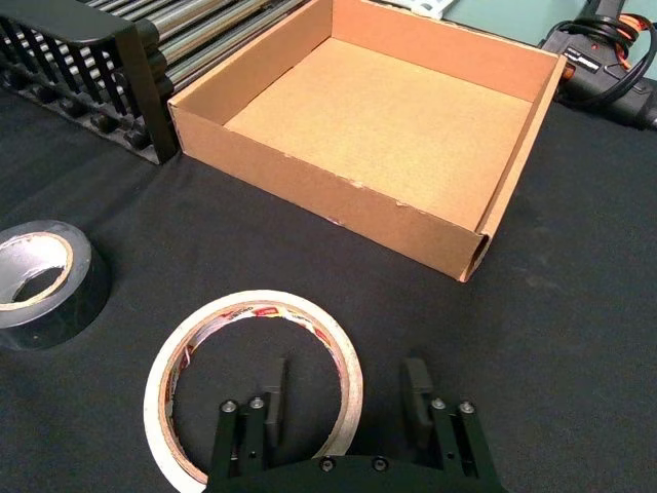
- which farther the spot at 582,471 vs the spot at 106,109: the spot at 106,109
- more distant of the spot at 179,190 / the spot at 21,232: the spot at 179,190
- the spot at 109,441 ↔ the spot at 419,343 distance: 14.1 centimetres
